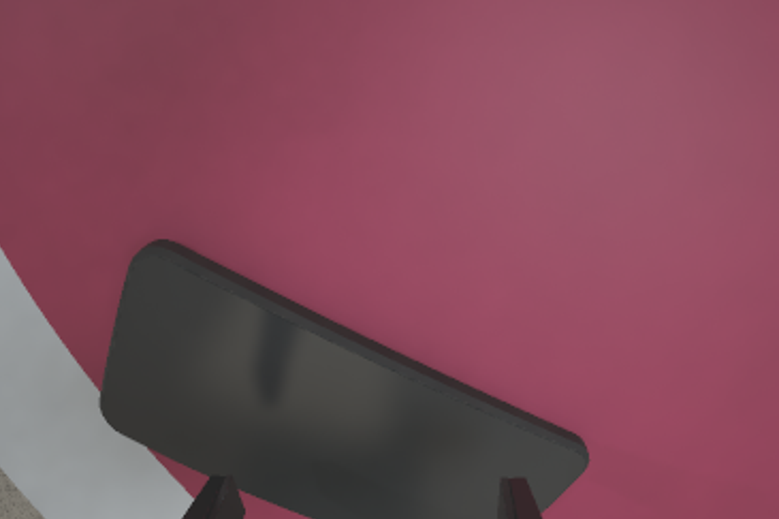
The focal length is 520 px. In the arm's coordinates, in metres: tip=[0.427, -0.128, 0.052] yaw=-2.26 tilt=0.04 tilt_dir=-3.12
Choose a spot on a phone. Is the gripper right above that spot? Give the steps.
Phone: pixel (319, 413)
Where the gripper would land: (370, 436)
Error right in the image ≈ -0.014 m
Error up in the image ≈ 0.009 m
Image right, in the arm's axes = (cos(yaw), sin(yaw)) = (cos(-2.26), sin(-2.26)) = (-0.636, -0.772)
Image up, in the arm's axes = (-sin(yaw), cos(yaw)) = (0.772, -0.636)
Move = error right * image right + error up * image up = -0.014 * (-0.636, -0.772) + 0.009 * (0.772, -0.636) = (0.016, 0.005) m
Target = tip + move = (0.427, -0.128) + (0.016, 0.005) = (0.443, -0.123) m
Distance to move = sqrt(0.016^2 + 0.005^2) = 0.017 m
Lined up (within 0.02 m)? 0.017 < 0.02, so yes
